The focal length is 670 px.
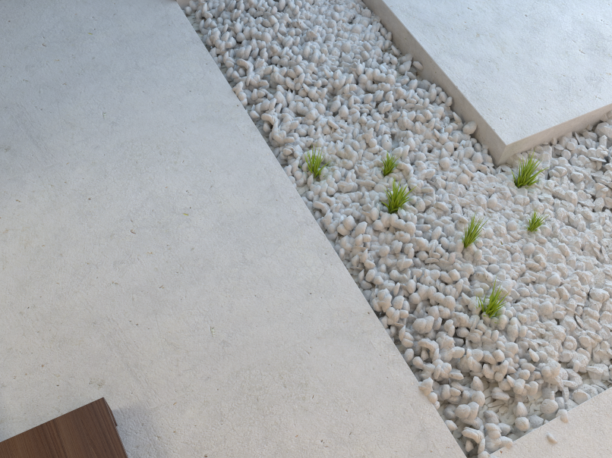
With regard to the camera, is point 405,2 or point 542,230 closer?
point 542,230

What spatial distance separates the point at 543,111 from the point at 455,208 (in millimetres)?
516

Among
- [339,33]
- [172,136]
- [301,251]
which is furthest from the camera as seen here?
[339,33]

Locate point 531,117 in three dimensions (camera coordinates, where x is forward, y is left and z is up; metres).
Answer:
(2.37, -0.79, 0.39)

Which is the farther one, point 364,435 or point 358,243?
point 358,243

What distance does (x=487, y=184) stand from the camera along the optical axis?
7.48 ft

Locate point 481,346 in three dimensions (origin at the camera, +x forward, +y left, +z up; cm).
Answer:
(194, -52, -34)

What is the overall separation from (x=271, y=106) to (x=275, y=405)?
1094 millimetres

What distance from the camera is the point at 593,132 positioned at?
2498 mm

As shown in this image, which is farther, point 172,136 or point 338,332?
point 172,136

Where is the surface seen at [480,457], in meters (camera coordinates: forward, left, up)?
(1.73, -0.46, -0.60)

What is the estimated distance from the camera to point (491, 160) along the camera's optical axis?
7.71 ft

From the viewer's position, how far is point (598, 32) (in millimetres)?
2646

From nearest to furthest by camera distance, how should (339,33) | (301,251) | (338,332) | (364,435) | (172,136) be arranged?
(364,435) < (338,332) < (301,251) < (172,136) < (339,33)

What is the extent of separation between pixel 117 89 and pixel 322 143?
29.5 inches

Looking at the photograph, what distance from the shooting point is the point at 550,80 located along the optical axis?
248 cm

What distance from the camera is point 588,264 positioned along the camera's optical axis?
2.12 meters

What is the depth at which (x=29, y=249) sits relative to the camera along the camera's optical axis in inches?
79.3

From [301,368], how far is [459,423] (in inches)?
18.3

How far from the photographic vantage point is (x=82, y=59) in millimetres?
2481

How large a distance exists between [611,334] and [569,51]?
1.15 meters

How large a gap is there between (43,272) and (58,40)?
100 centimetres

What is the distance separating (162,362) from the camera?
1.83 m
